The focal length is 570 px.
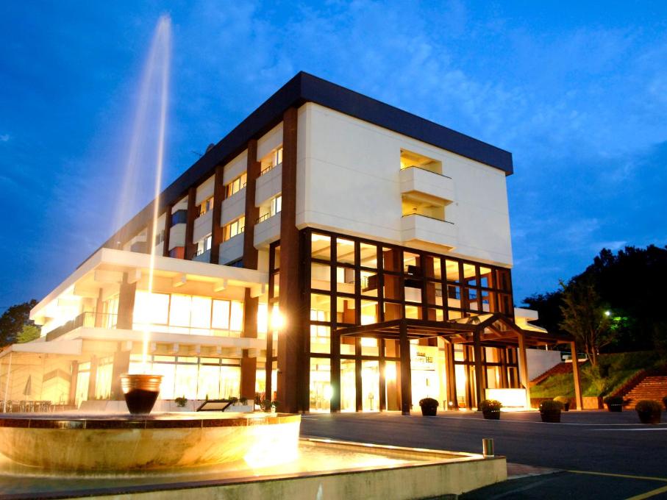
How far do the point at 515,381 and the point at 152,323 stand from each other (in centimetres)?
2712

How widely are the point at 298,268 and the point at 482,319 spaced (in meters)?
12.2

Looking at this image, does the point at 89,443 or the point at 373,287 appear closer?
the point at 89,443

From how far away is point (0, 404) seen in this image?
96.2 feet

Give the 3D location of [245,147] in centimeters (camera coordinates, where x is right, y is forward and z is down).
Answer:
(-648, 4197, -760)

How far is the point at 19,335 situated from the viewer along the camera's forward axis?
67772 millimetres

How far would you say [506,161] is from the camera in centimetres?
4674

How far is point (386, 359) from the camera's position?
3543cm

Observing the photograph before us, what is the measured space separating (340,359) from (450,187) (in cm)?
1544

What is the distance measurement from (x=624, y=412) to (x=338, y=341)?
1560cm

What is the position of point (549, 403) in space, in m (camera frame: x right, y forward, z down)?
(7.71, 20.05, 5.47)

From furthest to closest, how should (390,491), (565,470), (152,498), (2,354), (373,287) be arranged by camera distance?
(373,287)
(2,354)
(565,470)
(390,491)
(152,498)

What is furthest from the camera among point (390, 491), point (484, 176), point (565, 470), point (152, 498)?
point (484, 176)

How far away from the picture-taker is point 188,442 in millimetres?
8210

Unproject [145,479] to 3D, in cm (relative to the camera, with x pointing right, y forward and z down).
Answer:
(-256, 772, 312)

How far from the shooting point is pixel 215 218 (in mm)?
44068

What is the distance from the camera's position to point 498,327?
110ft

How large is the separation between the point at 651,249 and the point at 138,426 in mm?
76136

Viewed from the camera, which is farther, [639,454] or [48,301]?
[48,301]

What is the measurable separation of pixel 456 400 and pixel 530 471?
26.5 metres

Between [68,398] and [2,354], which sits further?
[68,398]

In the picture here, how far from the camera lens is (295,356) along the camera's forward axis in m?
32.9

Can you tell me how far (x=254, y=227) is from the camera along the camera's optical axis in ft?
129
